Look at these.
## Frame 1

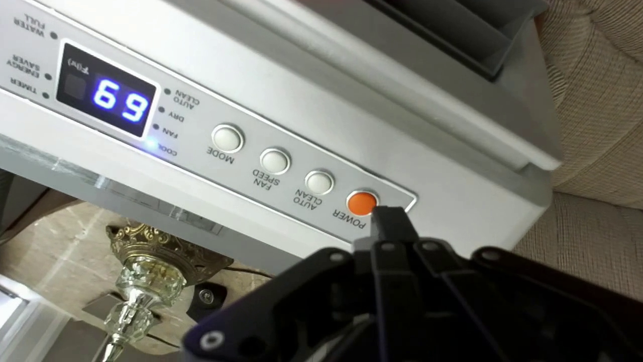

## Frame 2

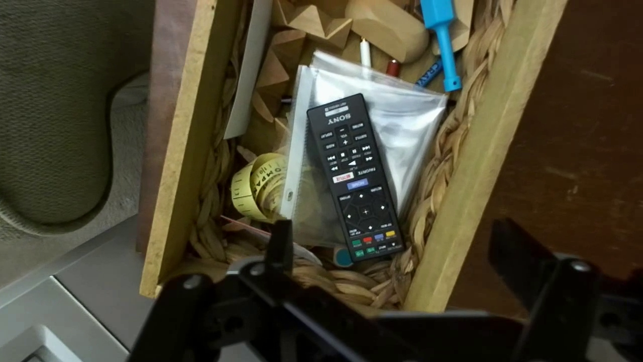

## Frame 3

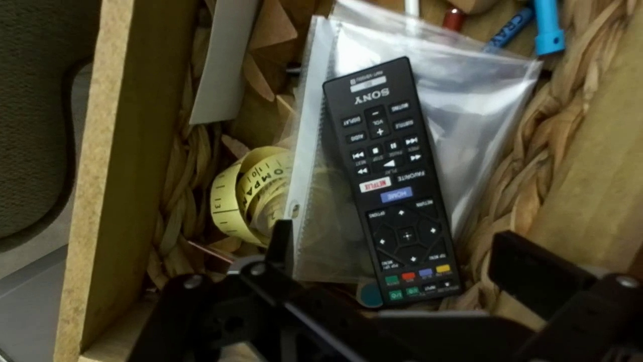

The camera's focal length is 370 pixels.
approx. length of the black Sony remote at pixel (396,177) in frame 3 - 0.12 meters
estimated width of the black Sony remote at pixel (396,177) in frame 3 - 0.04 meters
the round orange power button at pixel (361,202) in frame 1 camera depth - 0.20 meters
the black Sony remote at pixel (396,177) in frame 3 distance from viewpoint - 0.19 meters
